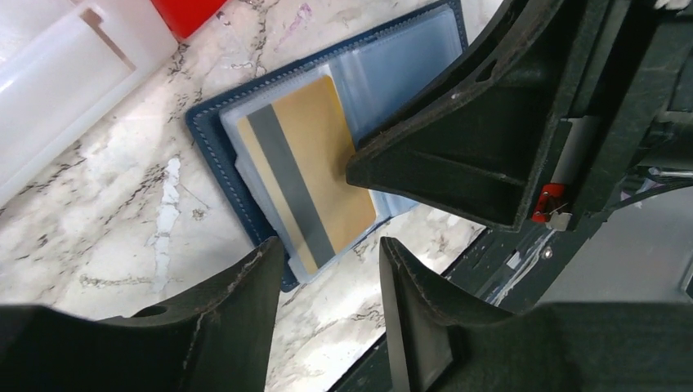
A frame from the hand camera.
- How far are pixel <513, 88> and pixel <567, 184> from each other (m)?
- 0.044 meters.
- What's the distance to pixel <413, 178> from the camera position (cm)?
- 16.1 centimeters.
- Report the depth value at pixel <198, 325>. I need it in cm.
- 6.5 centimeters.
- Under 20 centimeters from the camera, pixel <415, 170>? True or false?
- True.
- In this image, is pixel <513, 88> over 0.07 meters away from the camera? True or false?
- True.
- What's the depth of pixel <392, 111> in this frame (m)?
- 0.188 meters.
